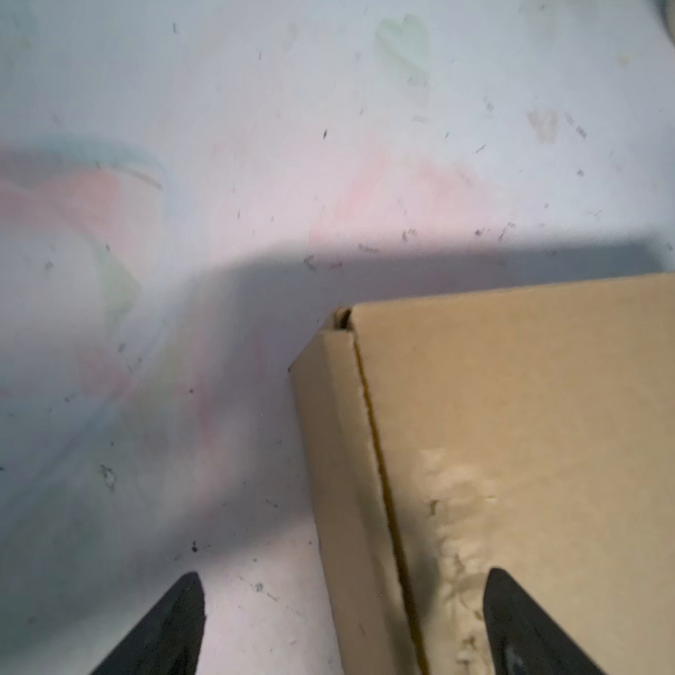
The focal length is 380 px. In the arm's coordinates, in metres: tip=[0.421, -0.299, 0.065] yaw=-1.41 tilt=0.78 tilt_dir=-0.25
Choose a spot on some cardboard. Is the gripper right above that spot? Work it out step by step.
Cardboard: at (597, 437)
Where the gripper would land: (284, 547)
Error right in the picture ≈ 0.098 m
Error up in the picture ≈ 0.037 m
Picture right, in the arm's axes = (cos(yaw), sin(yaw)) = (cos(-1.41), sin(-1.41)) = (0.160, -0.987)
Picture up, in the arm's axes = (-sin(yaw), cos(yaw)) = (0.987, 0.160)
Move = error right · picture right + error up · picture up = 0.098 · (0.160, -0.987) + 0.037 · (0.987, 0.160) = (0.052, -0.091) m
Goal = tip + move = (0.421, -0.299) + (0.052, -0.091) = (0.473, -0.390) m
Distance to move = √(0.052² + (-0.091)²) = 0.105 m
Lined up (within 0.02 m)? 0.105 ≥ 0.02, so no
